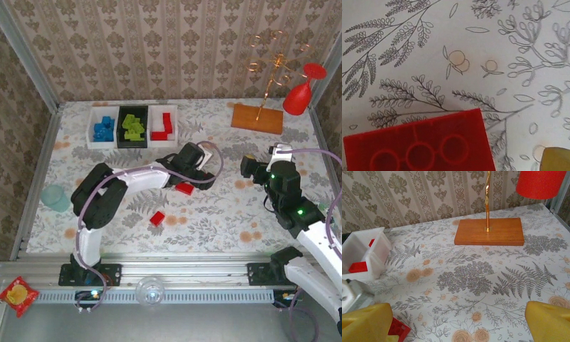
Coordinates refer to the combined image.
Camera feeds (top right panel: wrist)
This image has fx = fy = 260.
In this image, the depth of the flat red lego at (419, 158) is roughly 11.3 cm.
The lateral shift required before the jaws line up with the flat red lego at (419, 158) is 0.4 cm to the left.
